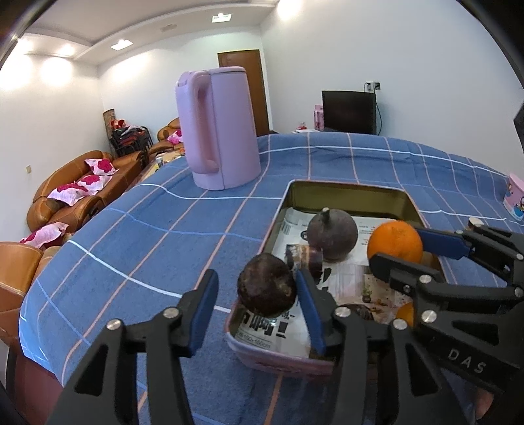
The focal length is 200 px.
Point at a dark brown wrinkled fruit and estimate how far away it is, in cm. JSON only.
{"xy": [266, 288], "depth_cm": 10.1}
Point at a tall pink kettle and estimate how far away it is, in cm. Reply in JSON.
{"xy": [213, 99], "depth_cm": 25.7}
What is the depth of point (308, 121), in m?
2.489
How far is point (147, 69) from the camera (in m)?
2.638
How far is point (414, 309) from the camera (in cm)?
6.5
